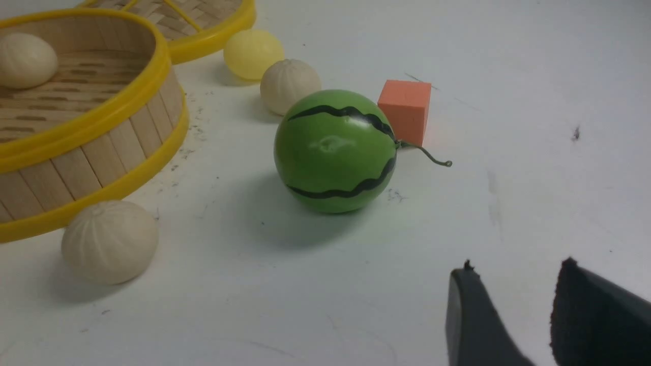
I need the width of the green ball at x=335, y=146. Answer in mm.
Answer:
69 mm.
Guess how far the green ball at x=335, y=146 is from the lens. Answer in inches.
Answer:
9.7 in.
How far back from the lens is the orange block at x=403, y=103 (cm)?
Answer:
31.7 cm.
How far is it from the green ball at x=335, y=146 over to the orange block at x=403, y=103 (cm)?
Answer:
9.1 cm.
